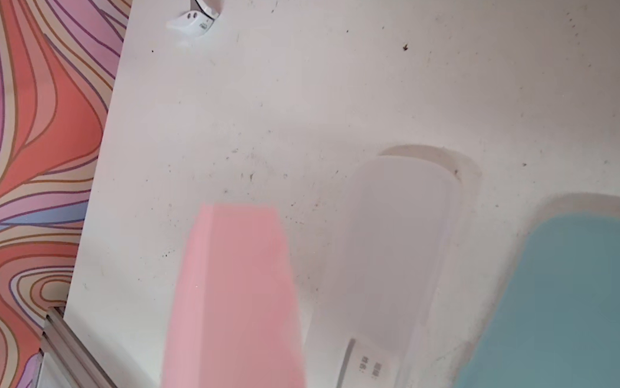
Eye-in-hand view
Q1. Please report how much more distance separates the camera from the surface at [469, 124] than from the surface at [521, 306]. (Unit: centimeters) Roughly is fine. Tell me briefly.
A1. Just about 5 cm.

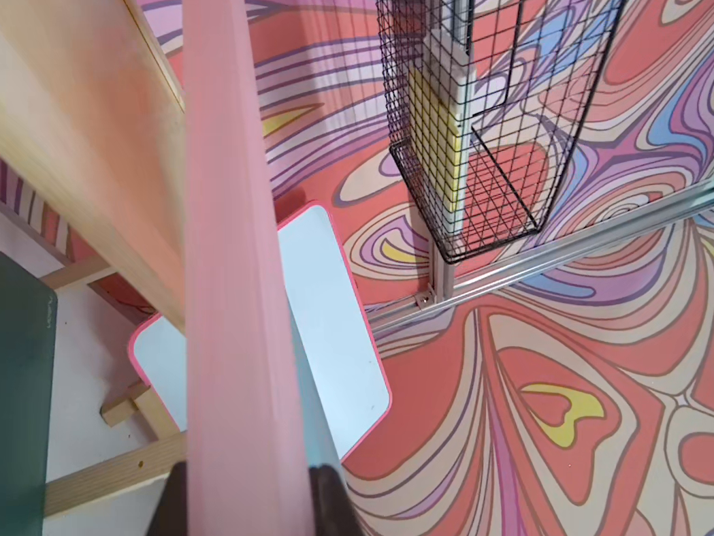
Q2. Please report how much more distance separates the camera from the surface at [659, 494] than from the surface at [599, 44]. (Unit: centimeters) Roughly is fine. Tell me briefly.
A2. Just about 13 cm.

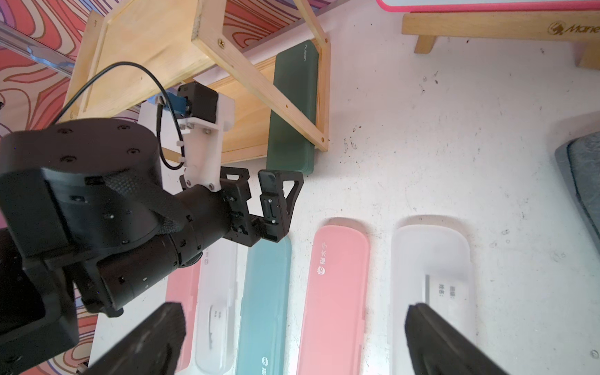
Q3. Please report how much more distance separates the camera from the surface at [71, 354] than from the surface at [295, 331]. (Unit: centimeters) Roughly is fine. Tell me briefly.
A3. Just about 27 cm.

